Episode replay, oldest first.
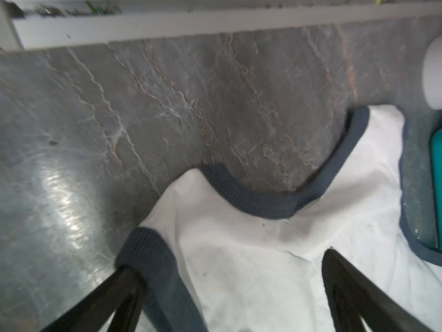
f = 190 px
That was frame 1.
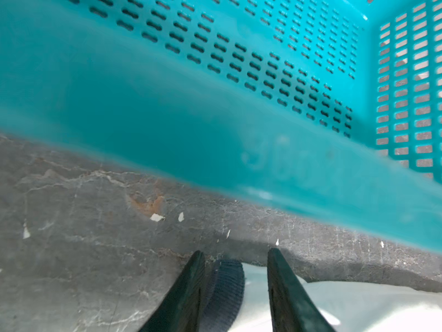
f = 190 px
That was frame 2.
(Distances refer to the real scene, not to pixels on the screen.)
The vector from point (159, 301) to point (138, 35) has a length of 155 mm.
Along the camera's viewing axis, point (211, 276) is 122 mm out.
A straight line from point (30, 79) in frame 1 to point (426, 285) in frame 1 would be 442 mm long.
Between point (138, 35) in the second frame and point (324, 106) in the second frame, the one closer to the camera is point (138, 35) in the second frame.
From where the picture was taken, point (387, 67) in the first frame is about 184 mm away.
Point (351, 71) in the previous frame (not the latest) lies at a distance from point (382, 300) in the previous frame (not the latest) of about 185 mm.
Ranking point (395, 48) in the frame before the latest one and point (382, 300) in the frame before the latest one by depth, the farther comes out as point (395, 48) in the frame before the latest one.
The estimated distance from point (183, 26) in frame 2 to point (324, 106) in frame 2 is 134 mm.
